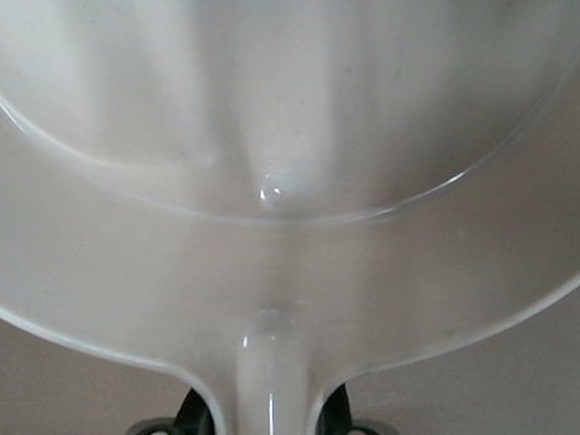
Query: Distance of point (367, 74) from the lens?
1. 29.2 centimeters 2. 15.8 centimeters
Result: 2
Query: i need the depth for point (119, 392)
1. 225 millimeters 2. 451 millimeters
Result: 1
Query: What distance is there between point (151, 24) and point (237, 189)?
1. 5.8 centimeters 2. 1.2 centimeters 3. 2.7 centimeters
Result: 1
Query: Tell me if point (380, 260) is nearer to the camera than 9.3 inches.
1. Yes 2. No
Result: 1
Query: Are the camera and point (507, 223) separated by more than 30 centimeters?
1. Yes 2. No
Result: 2
